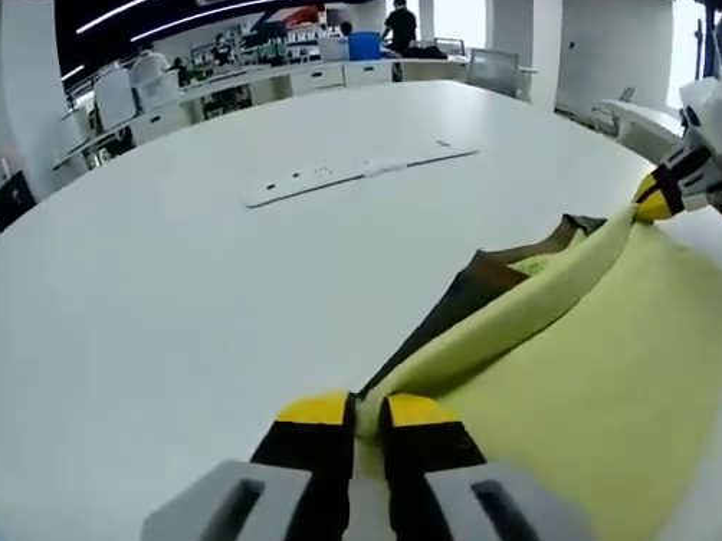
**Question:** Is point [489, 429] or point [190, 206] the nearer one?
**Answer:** point [489, 429]

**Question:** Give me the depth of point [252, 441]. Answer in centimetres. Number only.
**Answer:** 12.2

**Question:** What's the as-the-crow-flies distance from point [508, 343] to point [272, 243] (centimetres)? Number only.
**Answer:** 18.3

